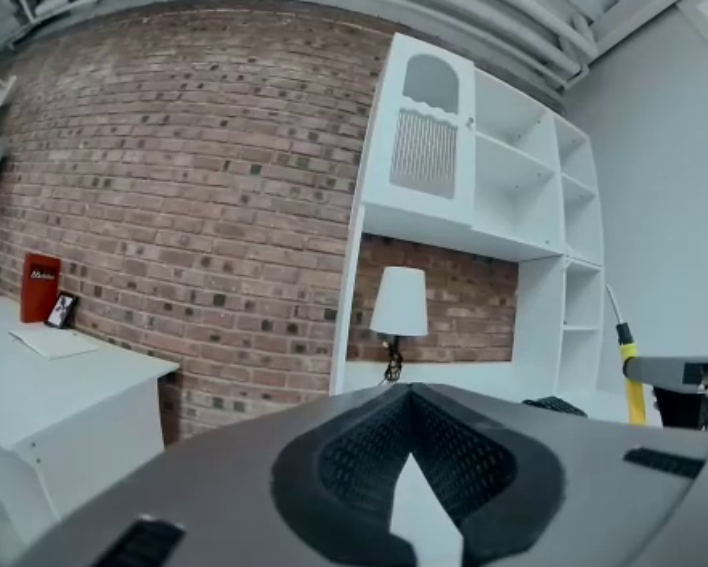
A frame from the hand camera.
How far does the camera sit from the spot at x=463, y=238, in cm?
The distance between the lens and the spot at x=463, y=238 is 69.0 centimeters.
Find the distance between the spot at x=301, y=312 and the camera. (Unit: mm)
From where the picture was taken, the spot at x=301, y=312 is about 836 millimeters away.
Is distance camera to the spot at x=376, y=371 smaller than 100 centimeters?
Yep.
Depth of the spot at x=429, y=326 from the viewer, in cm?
The spot at x=429, y=326 appears at a camera distance of 88.4 centimeters.
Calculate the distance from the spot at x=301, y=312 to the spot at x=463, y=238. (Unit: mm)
The real-world distance between the spot at x=301, y=312 and the spot at x=463, y=238 is approximately 587 millimeters.
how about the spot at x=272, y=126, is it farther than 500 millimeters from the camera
Yep.
